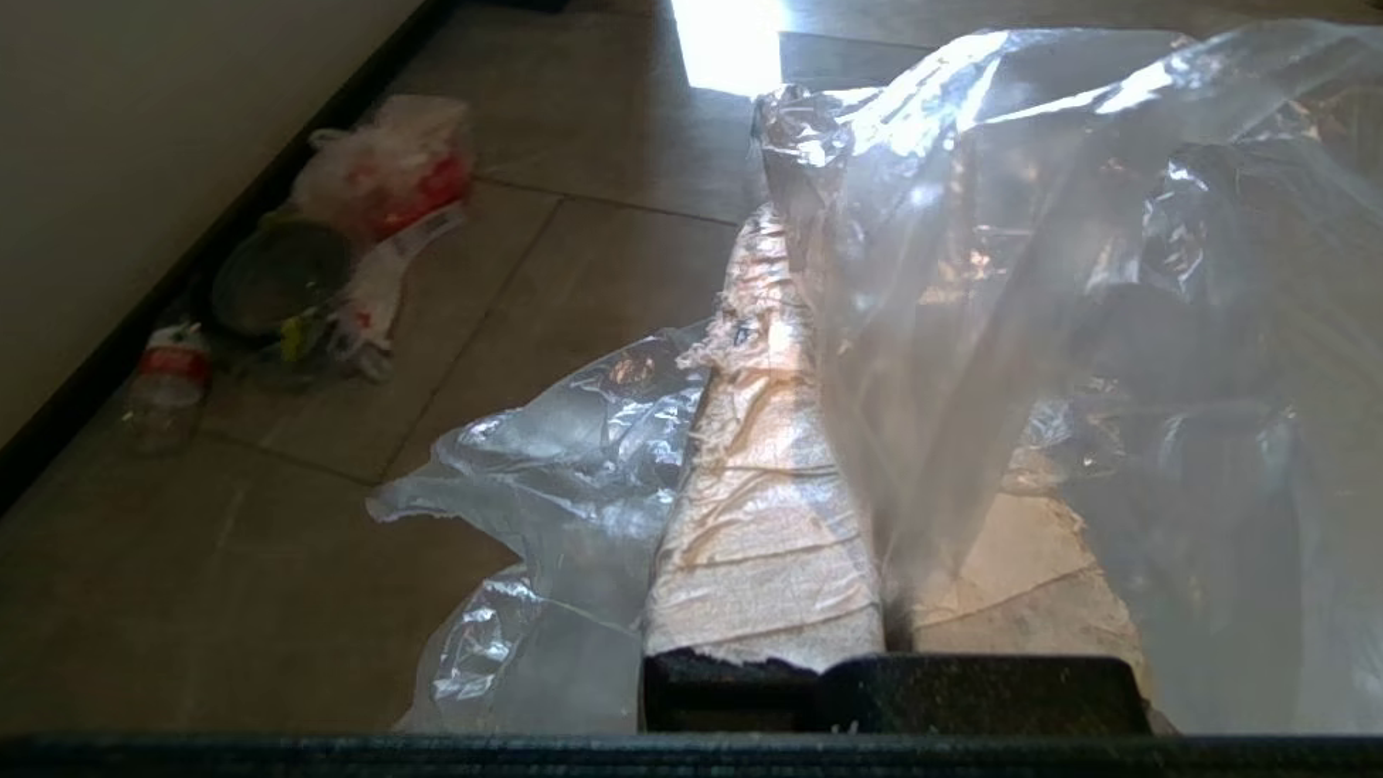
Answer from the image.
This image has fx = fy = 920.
Quick question, how long is the bottle located at x=167, y=389?
A: 23.5 cm
B: 14.7 cm
C: 9.3 cm
=> B
Determine whether the bottle located at x=167, y=389 is narrower than 3.4 cm.
A: No
B: Yes
=> A
